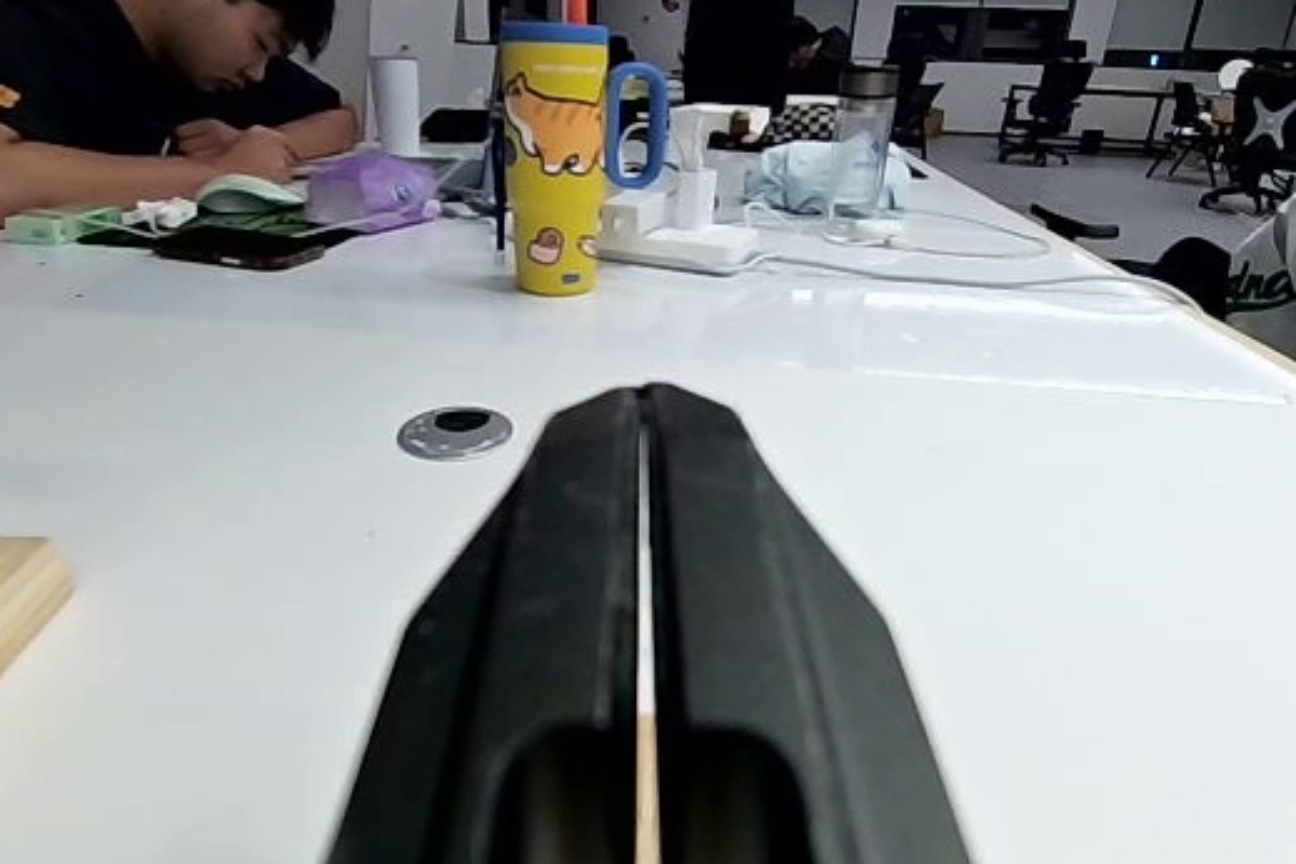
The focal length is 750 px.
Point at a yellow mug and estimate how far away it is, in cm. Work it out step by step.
Position in the image: (563, 88)
Edges: (584, 26), (584, 290)
Span in pixels = 290 - 26 = 264 px
Real span ~ 20.3 cm
Distance = focal length * real span / span in pixels = 750 * 20.3 / 264 = 57.7 cm
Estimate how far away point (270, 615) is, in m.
0.262
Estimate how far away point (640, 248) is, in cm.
72.6
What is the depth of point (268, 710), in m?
0.223
